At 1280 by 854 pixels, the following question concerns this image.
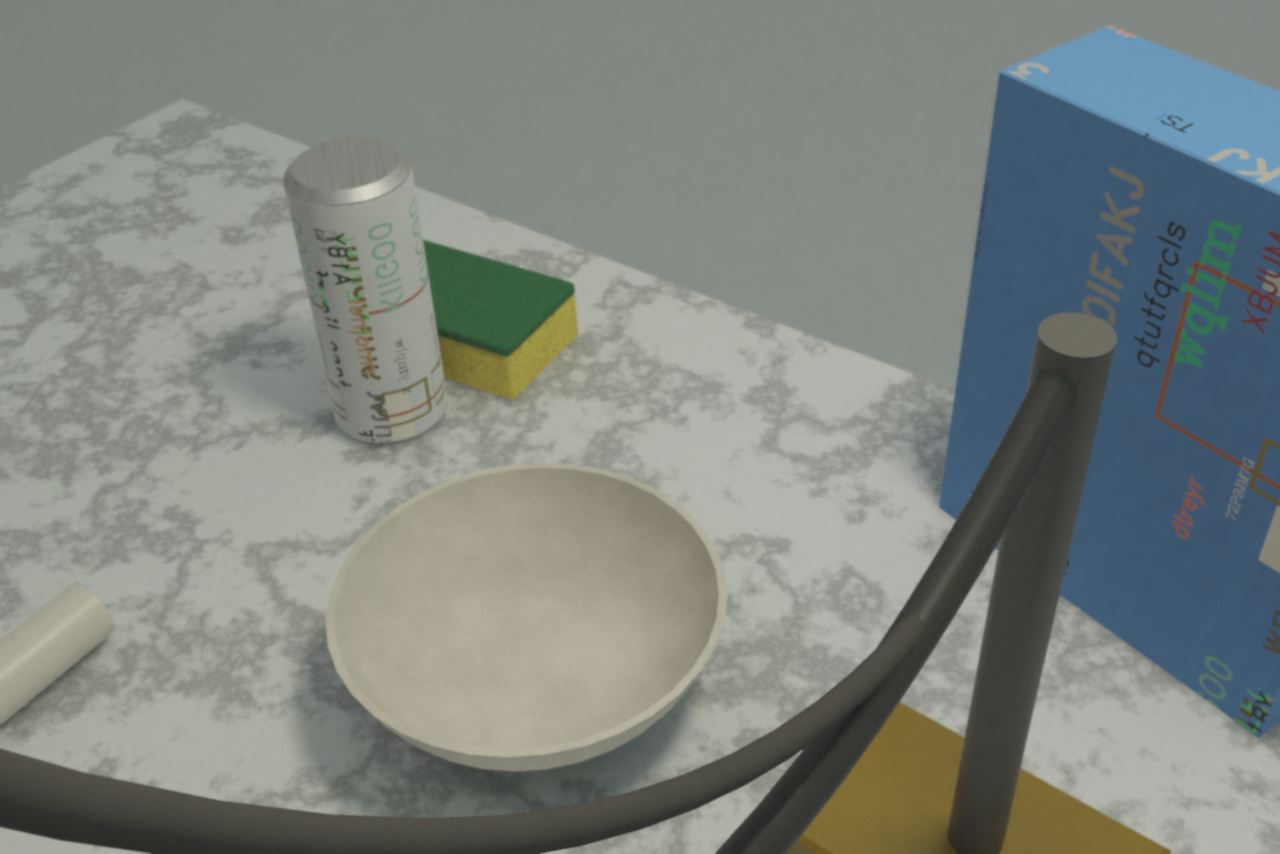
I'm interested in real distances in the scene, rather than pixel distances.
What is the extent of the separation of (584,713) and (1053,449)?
0.237m

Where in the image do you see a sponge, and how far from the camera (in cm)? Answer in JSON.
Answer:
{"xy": [497, 319], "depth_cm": 66.8}

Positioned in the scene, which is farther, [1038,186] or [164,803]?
[1038,186]

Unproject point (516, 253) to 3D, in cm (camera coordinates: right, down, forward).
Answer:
(-6.8, -9.6, 77.3)

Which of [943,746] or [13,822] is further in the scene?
[943,746]

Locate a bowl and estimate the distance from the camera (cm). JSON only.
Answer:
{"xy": [527, 614], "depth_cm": 55.8}

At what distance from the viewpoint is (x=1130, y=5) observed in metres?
2.528

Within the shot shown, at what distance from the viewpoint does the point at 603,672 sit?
1.751 feet

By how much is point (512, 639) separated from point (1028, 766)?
19.8 centimetres

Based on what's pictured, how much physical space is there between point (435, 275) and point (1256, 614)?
0.407m

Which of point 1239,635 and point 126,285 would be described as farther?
point 126,285

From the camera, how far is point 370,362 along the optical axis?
2.016 ft

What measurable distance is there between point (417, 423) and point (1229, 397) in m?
0.350

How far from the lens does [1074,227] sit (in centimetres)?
47.6

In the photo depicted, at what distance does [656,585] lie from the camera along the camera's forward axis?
54.8 centimetres

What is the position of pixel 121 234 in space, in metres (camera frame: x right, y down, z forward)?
(-0.297, -0.110, 0.803)

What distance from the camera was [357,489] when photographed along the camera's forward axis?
626 mm

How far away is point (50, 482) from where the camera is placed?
637 mm

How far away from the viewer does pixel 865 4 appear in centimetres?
257.1
